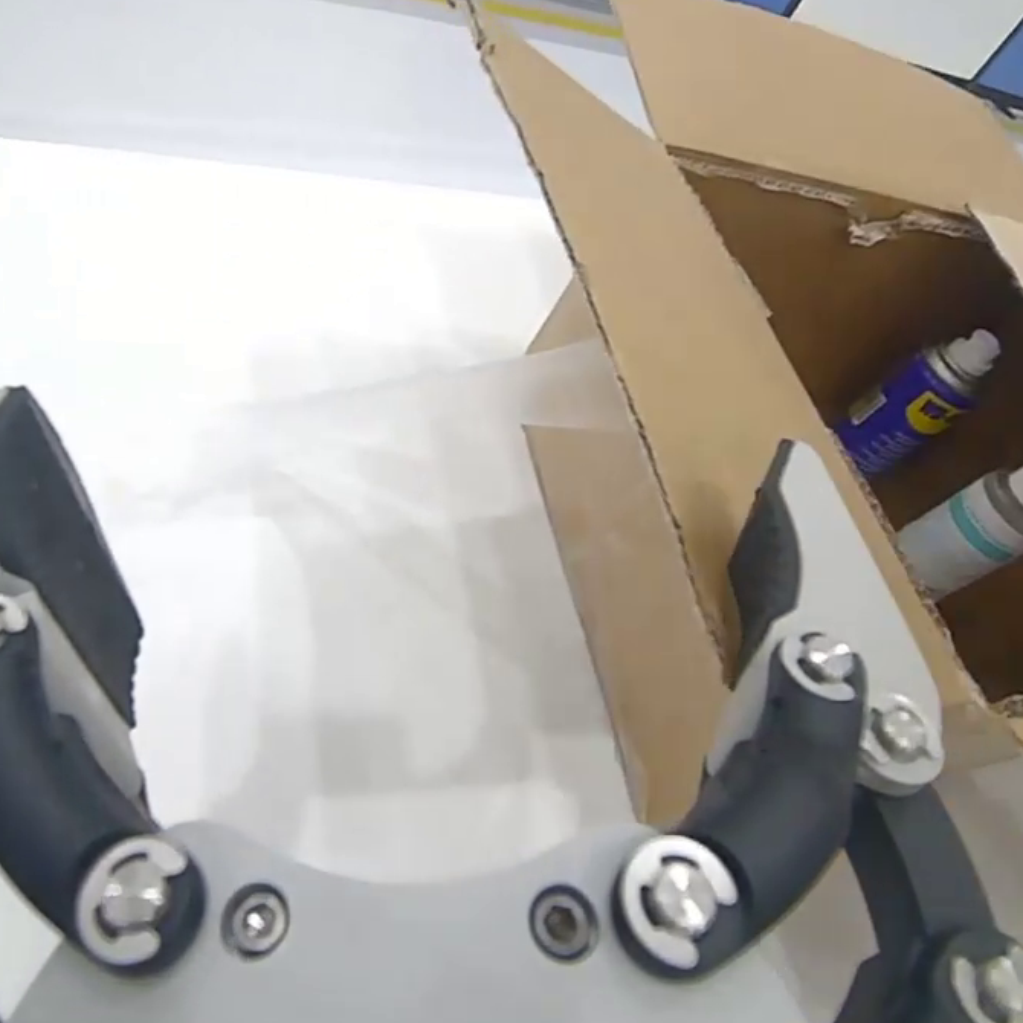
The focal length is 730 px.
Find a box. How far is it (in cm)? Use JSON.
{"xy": [642, 368], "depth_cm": 19.1}
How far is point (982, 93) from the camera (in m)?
3.53
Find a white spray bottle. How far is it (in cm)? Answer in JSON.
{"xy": [1005, 516], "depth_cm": 33.7}
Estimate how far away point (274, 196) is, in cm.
46.4
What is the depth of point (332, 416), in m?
0.37
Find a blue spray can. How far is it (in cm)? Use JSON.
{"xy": [922, 396], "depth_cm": 39.7}
